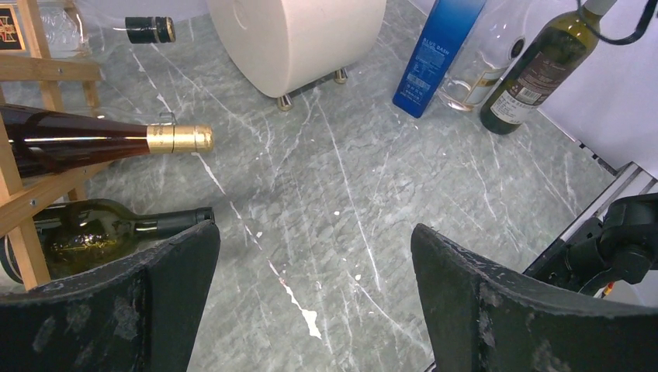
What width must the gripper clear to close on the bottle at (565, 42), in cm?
7.1 cm

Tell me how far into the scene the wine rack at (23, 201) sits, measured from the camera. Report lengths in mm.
258 mm

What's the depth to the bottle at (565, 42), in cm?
45.5 cm

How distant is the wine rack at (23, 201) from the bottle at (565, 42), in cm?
63.2 cm

